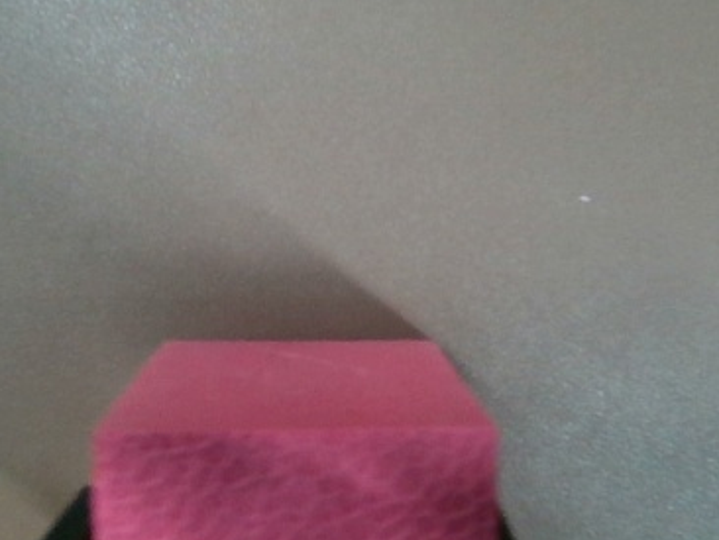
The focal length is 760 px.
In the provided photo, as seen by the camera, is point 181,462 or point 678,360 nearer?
point 181,462

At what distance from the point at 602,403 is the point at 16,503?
0.136 meters

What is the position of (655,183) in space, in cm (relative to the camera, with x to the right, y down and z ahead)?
(6.6, -1.9, 17.1)

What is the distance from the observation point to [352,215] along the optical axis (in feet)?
0.551

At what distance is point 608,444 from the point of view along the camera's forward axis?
178 mm

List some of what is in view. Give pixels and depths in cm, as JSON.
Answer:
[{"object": "red block", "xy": [291, 535], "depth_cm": 10.7}]

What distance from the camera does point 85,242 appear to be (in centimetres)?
16.5

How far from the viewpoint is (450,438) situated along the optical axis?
0.110 meters

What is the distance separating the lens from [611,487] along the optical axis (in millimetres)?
179

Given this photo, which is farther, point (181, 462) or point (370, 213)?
point (370, 213)

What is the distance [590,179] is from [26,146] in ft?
0.406

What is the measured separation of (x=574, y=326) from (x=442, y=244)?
1.40 inches

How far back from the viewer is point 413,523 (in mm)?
109

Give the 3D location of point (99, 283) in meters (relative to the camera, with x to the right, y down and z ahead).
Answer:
(-0.058, 0.003, 0.166)

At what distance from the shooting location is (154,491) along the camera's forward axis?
4.11 inches

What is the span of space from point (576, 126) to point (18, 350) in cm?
13.3

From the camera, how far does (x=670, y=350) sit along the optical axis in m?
0.176

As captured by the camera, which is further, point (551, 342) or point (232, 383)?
point (551, 342)
